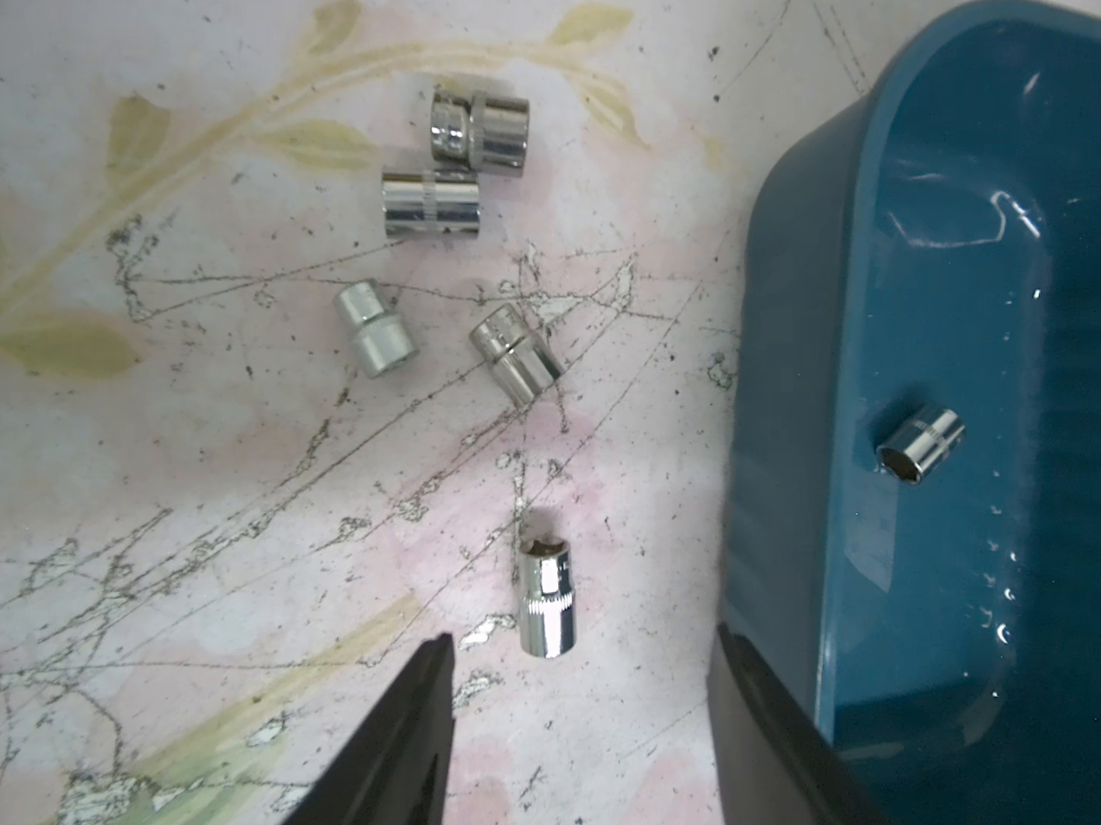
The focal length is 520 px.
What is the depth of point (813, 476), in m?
0.125
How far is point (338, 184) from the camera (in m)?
0.148
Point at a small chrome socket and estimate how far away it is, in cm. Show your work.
Pixel: (385, 345)
Edges: (349, 285), (393, 368)
Size in the image = √((393 − 349)² + (368 − 285)²) = 94 px
Real size ≈ 2.4 cm
Depth = focal length × real size / size in the image = 520 × 2.4 / 94 = 13.3 cm
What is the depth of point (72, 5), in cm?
12.9
